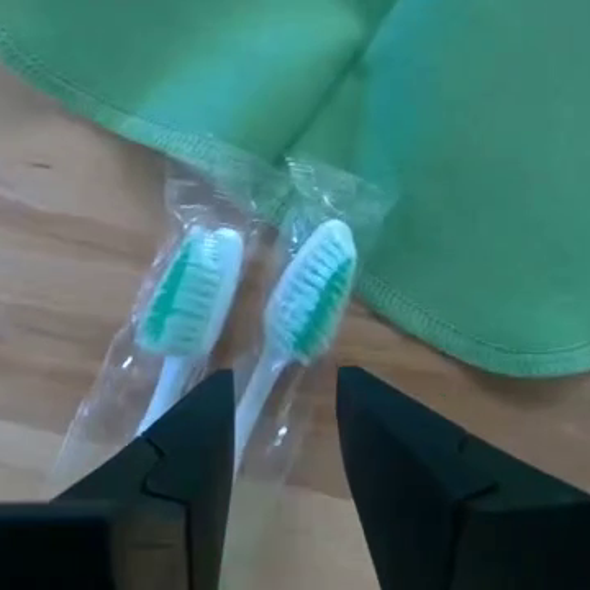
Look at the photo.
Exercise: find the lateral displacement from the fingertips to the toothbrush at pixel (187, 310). Left: 1in
